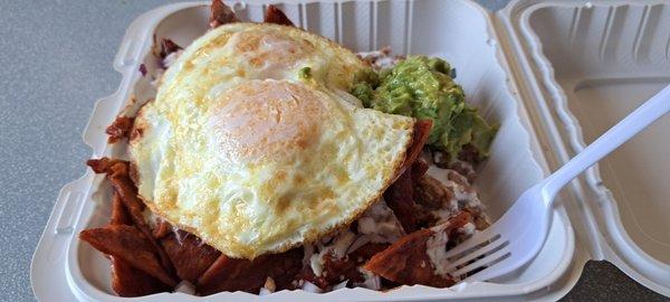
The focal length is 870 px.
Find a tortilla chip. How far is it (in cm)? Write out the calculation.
Location: (414, 257)
Endpoints: (380, 275), (470, 219)
Size in pixels = sqrt((470 - 380)^2 + (275 - 219)^2) = 106 px
Real size ≈ 4.6 cm
Depth = focal length * real size / size in pixels = 870 * 4.6 / 106 = 37.8 cm
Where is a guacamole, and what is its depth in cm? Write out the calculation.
Location: (427, 102)
Endpoints: (360, 72), (491, 140)
Size in pixels = sqrt((491 - 360)^2 + (140 - 72)^2) = 148 px
Real size ≈ 7.3 cm
Depth = focal length * real size / size in pixels = 870 * 7.3 / 148 = 42.9 cm
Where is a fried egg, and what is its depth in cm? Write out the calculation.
Location: (262, 140)
Endpoints: (128, 147), (412, 133)
Size in pixels = sqrt((412 - 128)^2 + (147 - 133)^2) = 284 px
Real size ≈ 12.3 cm
Depth = focal length * real size / size in pixels = 870 * 12.3 / 284 = 37.7 cm
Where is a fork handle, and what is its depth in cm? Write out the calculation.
Location: (608, 142)
Endpoints: (542, 192), (669, 95)
Size in pixels = sqrt((669 - 542)^2 + (192 - 95)^2) = 160 px
Real size ≈ 6.5 cm
Depth = focal length * real size / size in pixels = 870 * 6.5 / 160 = 35.3 cm
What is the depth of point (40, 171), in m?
0.429
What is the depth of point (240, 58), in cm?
41.3
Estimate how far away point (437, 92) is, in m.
0.421
